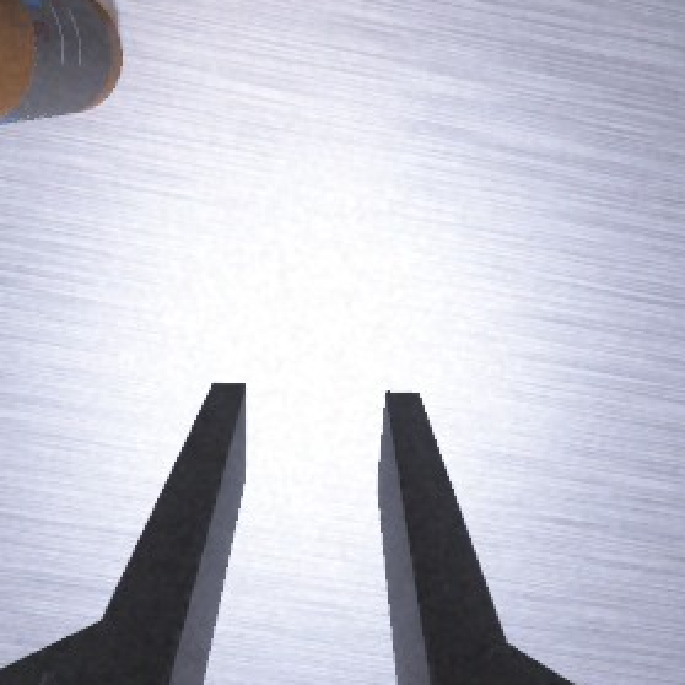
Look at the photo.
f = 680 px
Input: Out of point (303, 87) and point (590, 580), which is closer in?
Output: Point (303, 87)
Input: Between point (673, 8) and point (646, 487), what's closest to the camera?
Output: Point (673, 8)
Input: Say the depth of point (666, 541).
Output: Approx. 0.344 m
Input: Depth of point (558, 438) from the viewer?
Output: Approx. 0.321 m
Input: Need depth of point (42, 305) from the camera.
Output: Approx. 0.288 m
